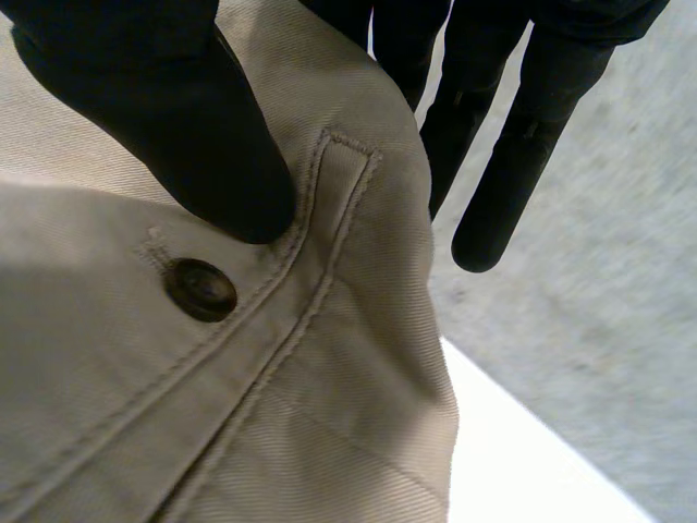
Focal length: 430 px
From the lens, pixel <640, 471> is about 23.7 inches away.
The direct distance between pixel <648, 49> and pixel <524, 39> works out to 6.0 inches.
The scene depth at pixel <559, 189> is 23.9 inches.
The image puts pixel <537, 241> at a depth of 24.8 inches.
